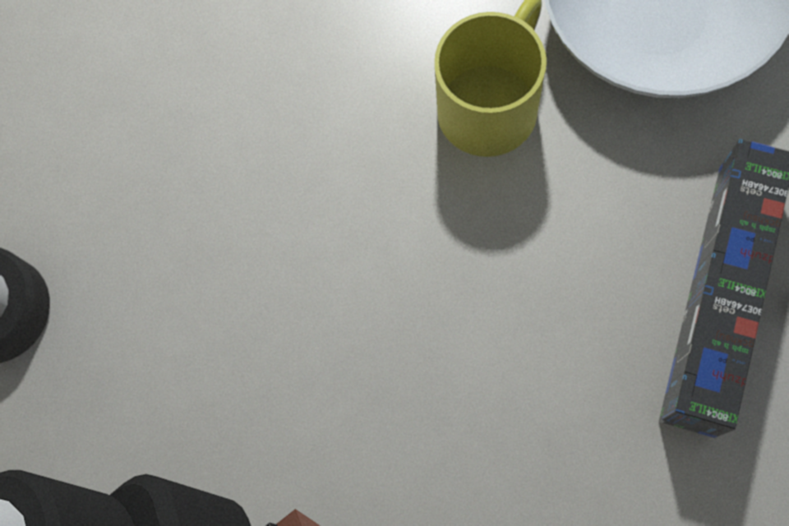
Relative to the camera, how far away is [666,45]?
726mm

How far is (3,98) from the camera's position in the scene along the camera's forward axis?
756mm

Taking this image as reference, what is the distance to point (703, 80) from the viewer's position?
70.1 centimetres

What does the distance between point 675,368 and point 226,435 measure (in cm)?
30.7

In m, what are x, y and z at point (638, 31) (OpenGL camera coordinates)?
(0.183, 0.173, -0.731)

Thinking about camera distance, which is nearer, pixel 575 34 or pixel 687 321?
pixel 687 321

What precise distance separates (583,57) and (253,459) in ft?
1.18

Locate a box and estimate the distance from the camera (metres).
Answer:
(727, 291), 0.622 metres

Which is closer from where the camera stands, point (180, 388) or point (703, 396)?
point (703, 396)

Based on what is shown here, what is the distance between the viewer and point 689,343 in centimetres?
61.9

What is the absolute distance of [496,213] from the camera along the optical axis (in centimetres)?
70.4

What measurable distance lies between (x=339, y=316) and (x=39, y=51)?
324 millimetres

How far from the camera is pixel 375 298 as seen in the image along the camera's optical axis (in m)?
0.69

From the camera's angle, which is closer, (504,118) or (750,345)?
(750,345)

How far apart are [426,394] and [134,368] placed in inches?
8.19

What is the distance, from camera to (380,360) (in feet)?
2.23

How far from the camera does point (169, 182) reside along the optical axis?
28.63 inches

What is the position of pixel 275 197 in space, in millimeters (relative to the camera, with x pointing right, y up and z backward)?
(-87, 48, -718)
